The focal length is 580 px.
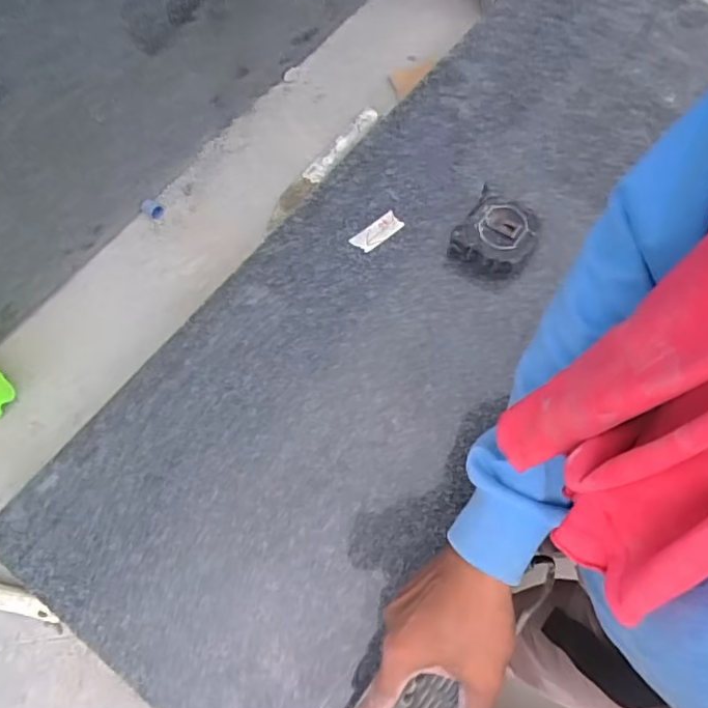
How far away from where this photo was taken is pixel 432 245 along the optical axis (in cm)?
64.3

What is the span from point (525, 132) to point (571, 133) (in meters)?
0.06

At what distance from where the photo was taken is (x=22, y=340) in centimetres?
66.6

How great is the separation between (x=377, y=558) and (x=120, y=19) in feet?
1.81

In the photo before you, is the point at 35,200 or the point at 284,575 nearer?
the point at 284,575

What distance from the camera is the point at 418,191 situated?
671 millimetres

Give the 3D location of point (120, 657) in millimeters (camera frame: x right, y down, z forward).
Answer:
(-204, 267, 516)

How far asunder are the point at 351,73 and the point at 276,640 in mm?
694

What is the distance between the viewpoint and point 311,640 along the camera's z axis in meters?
0.51

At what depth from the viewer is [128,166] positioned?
2.163ft

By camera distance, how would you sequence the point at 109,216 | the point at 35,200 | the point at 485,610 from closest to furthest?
the point at 485,610 < the point at 35,200 < the point at 109,216

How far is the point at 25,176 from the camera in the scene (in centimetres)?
56.4

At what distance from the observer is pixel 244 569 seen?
53.7cm

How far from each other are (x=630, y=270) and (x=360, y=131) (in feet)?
1.68

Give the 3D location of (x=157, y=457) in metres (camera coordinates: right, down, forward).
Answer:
(-0.192, 0.101, 0.574)

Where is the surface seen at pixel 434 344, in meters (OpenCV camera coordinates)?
(0.085, -0.010, 0.605)

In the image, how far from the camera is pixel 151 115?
2.111ft

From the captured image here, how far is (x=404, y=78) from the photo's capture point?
2.518 ft

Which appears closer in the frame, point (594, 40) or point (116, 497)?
point (116, 497)

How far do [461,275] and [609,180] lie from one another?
22.2 centimetres

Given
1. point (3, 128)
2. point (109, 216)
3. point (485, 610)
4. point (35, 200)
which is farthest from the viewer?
point (109, 216)

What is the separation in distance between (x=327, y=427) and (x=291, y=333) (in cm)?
10.9

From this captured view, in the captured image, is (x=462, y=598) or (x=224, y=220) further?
(x=224, y=220)
